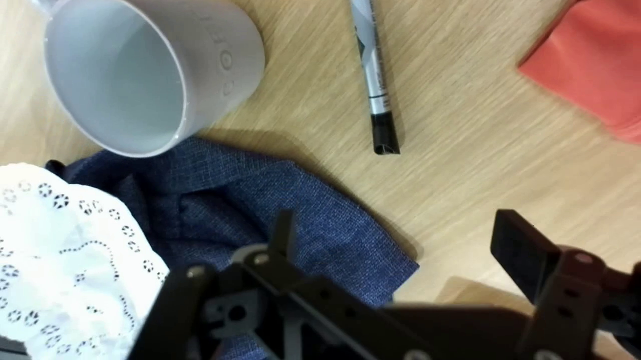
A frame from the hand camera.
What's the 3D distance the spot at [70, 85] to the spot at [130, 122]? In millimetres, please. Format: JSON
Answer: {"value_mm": 38}
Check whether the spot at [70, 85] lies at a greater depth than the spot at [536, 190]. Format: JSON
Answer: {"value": false}
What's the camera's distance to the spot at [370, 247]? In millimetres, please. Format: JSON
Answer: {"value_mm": 344}
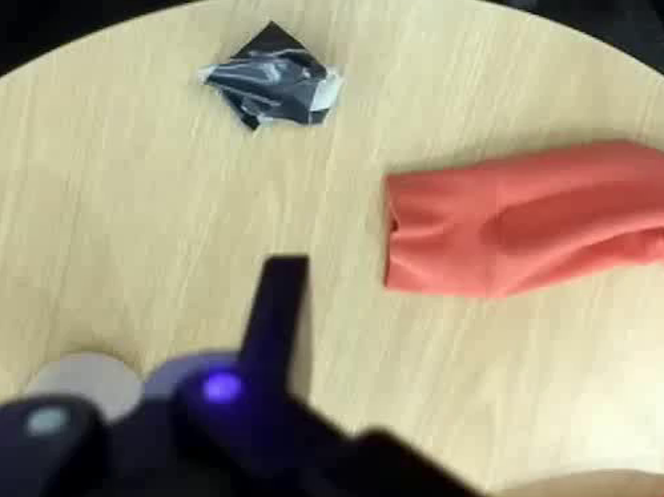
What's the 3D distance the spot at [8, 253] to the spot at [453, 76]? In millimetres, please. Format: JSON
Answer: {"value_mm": 332}
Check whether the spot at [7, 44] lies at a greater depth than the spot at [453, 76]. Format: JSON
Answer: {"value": true}
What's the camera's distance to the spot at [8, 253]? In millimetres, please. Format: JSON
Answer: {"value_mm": 682}
